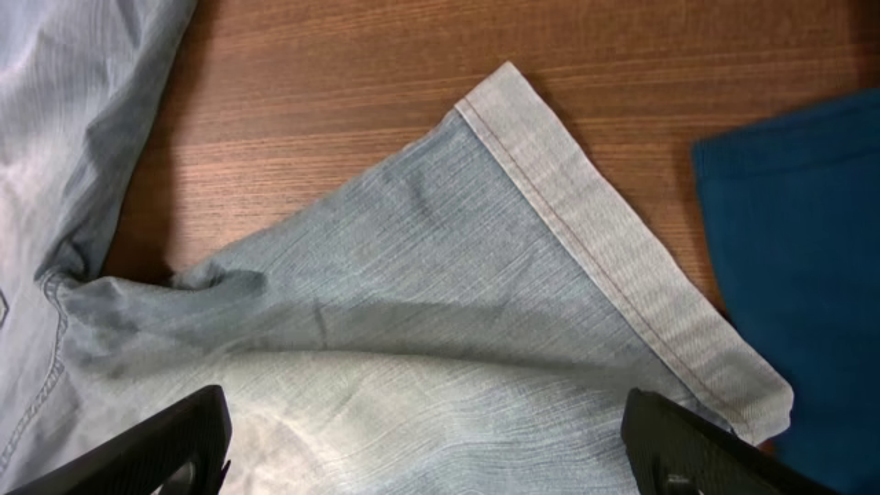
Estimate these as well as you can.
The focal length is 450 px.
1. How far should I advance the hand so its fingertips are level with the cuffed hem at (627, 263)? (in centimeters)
11.6 centimeters
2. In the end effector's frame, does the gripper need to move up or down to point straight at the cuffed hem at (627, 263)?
down
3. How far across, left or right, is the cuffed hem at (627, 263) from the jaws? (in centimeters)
9.0 centimeters to the right
